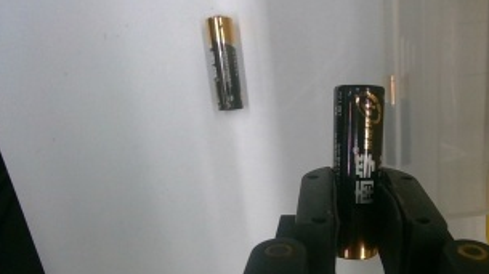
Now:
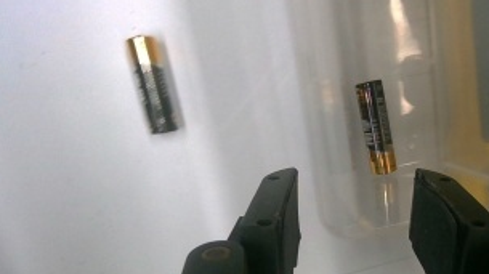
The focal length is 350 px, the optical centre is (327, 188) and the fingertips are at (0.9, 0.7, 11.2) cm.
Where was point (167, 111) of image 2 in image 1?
[236, 90]
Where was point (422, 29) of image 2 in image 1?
[483, 31]
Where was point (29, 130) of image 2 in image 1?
[106, 98]
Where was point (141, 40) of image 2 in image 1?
[220, 21]
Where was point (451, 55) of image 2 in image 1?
out of view
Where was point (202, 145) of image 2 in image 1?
[264, 125]
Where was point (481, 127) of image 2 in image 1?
out of view
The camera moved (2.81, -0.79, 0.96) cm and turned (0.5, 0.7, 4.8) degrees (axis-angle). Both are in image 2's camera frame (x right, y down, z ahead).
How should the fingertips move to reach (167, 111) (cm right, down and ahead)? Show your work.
In image 1: (236, 90)
Lens distortion: small
With the camera's turn undone = (236, 90) rotated by (-0.5, -0.7, -4.8) degrees = (224, 101)
Parallax in x = 224 - 167 = 57 px
Pixels from centre = 224 - 327 = -103 px
Depth = (focal length * move right - pixels from centre * move ahead) / parallax = (350 * 2.81 - (-103) * 0.96) / 57 = (983.5 - (-98.88)) / 57 = 1082.38 / 57 = 19.0 cm
Right of the camera = (x - centre x) * depth / focal length = (167 - 327) * 19.0 / 350 = -8.7 cm
Down from the camera = (y - centre y) * depth / focal length = (111 - 188) * 19.0 / 350 = -4.2 cm
Offset = (right, down, depth) - fingertips = (-8.7, -4.2, 19.0) - (0.9, 0.7, 11.2) = (-9.6, -4.9, 7.8) cm
Between the fingers? no
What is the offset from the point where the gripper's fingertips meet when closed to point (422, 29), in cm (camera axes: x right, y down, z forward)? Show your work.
In image 1: (483, 31)
Lens distortion: small
With the camera's turn undone = (483, 31) rotated by (-0.5, -0.7, -4.8) degrees = (464, 23)
Parallax in x = 464 - 422 = 42 px
Pixels from centre = 464 - 327 = 137 px
Depth = (focal length * move right - pixels from centre * move ahead) / parallax = (350 * 2.81 - 137 * 0.96) / 42 = (983.5 - 131.52) / 42 = 851.98 / 42 = 20.3 cm
Right of the camera = (x - centre x) * depth / focal length = (422 - 327) * 20.3 / 350 = 5.5 cm
Down from the camera = (y - centre y) * depth / focal length = (29 - 188) * 20.3 / 350 = -9.2 cm
Offset = (right, down, depth) - fingertips = (5.5, -9.2, 20.3) - (0.9, 0.7, 11.2) = (4.6, -9.9, 9.1) cm
Between the fingers? no
